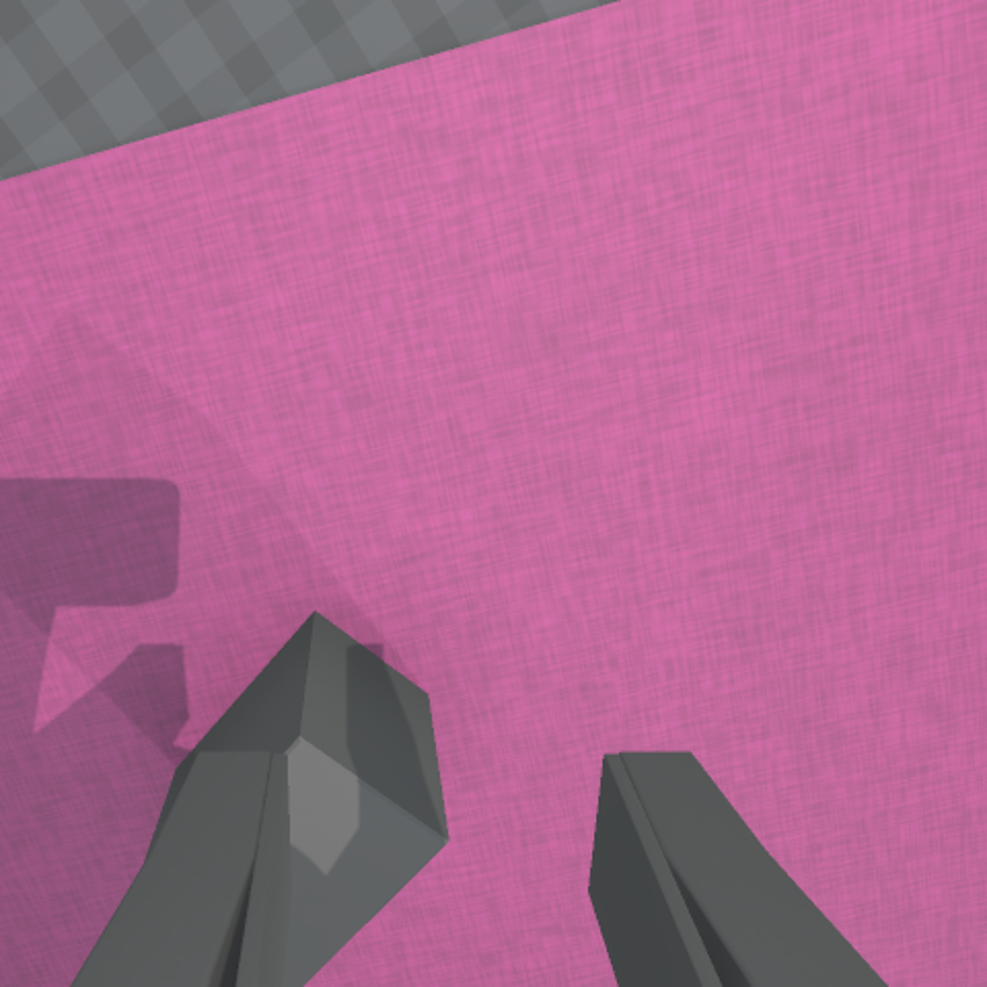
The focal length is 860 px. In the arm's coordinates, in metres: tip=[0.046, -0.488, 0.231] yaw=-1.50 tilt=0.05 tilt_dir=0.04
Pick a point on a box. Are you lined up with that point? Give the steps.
Box: pixel (338, 782)
Where the gripper would land: (397, 491)
Error right in the picture ≈ -0.015 m
Error up in the picture ≈ -0.048 m
Picture right, in the arm's axes = (cos(yaw), sin(yaw)) = (cos(-1.50), sin(-1.50)) = (0.071, -0.997)
Picture up, in the arm's axes = (-sin(yaw), cos(yaw)) = (0.997, 0.071)
Move = error right × picture right + error up × picture up = -0.015 × (0.071, -0.997) + (-0.048) × (0.997, 0.071) = (-0.049, 0.012) m
Goal = tip + move = (0.046, -0.488) + (-0.049, 0.012) = (-0.003, -0.476) m
Distance to move = √((-0.049)² + 0.012²) = 0.050 m
Lined up (within 0.02 m)? 0.050 ≥ 0.02, so no
